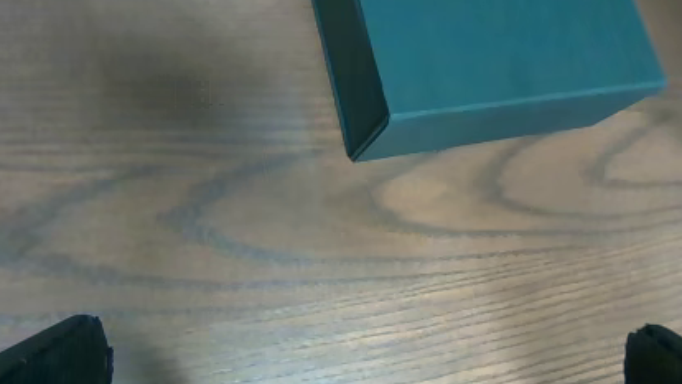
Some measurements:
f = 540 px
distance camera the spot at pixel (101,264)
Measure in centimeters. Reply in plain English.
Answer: The camera is 30.5 centimetres from the spot at pixel (101,264).
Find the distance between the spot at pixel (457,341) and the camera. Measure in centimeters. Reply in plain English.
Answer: Somewhere near 34.3 centimetres.
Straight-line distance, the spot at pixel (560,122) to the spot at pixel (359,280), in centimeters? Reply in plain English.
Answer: Estimated: 18.4 centimetres.
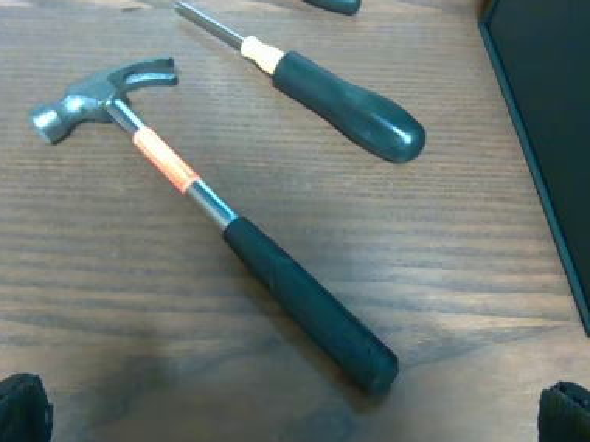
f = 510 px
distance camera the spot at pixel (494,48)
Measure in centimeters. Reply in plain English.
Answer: The camera is 26.0 centimetres from the spot at pixel (494,48).
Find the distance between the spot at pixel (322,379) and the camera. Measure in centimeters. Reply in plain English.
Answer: Somewhere near 17.7 centimetres.
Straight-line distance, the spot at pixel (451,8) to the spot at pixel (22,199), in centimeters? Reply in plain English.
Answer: Estimated: 24.1 centimetres.
